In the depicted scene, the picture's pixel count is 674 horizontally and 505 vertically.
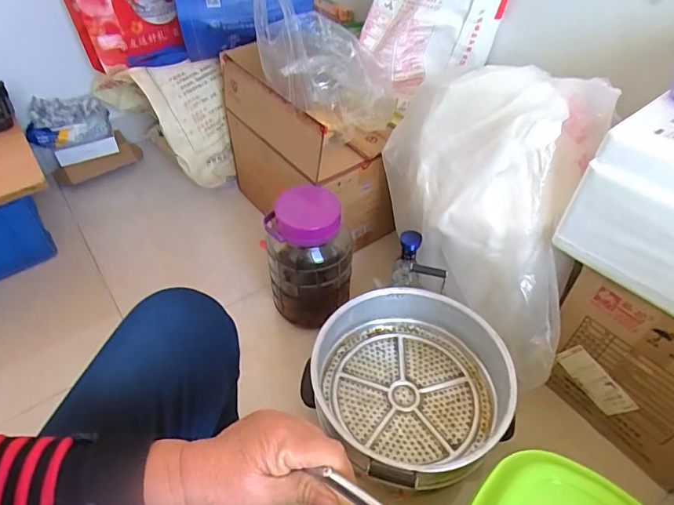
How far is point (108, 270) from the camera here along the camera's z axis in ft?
3.886

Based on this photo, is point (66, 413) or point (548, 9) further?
point (548, 9)

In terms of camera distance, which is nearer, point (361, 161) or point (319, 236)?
point (319, 236)

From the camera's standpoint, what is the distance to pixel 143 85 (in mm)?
1152

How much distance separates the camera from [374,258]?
125.4 centimetres

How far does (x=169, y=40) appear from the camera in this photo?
119.8 cm

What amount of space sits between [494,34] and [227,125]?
68.9 centimetres

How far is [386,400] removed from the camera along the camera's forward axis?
2.718 feet

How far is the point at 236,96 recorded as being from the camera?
3.496ft

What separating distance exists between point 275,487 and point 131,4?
48.09 inches

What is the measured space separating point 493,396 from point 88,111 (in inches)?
51.71

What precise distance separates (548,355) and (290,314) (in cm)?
51.2

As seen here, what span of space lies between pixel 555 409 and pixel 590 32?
0.881 metres

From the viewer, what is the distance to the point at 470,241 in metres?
0.843

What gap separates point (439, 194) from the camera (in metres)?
0.843

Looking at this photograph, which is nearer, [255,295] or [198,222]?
[255,295]

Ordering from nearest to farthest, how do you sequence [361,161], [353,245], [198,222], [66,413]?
1. [66,413]
2. [361,161]
3. [353,245]
4. [198,222]

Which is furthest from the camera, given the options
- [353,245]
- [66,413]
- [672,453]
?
[353,245]

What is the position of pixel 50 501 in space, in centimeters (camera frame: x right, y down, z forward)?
(-21.0, 18.2, 32.1)

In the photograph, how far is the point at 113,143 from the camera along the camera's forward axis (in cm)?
136.4

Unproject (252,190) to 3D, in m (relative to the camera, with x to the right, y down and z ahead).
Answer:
(-0.246, -0.180, 1.307)

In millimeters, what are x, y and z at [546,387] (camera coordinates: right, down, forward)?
(407, 264, 920)

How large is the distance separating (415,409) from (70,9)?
4.323 feet
